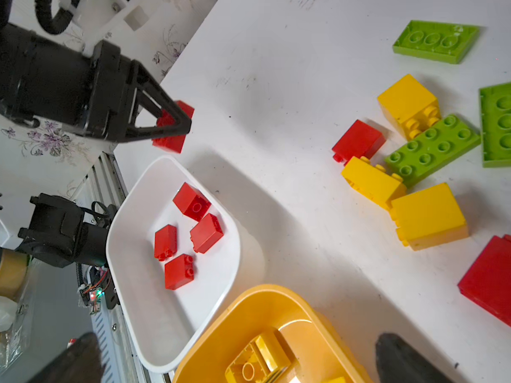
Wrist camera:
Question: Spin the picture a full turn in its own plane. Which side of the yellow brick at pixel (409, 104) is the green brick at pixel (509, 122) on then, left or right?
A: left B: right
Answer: B

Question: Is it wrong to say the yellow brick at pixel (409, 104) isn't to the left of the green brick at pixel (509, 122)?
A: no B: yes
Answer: B

